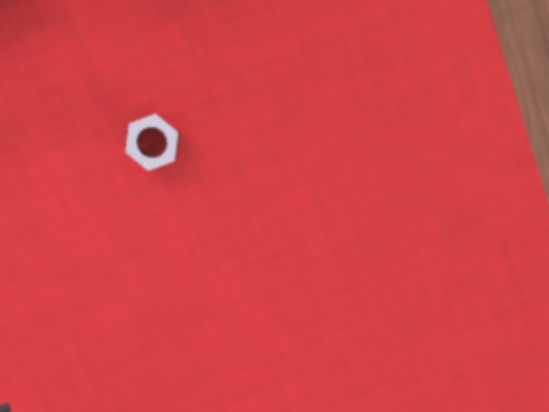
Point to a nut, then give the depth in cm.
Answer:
[138, 151], 23.3 cm

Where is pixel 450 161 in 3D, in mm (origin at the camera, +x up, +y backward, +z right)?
(18, -251, 75)

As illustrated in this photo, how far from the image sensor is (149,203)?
9.68 inches

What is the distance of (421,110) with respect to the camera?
248 mm

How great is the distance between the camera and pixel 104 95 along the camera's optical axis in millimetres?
239

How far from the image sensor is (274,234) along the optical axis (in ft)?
0.823

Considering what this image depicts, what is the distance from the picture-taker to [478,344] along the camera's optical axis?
0.862ft

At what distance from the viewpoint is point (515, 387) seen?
26.7 centimetres

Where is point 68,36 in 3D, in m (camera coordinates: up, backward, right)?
(0.066, -0.236, -0.081)

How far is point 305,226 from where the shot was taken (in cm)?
25.1

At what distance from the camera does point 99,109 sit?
0.240m
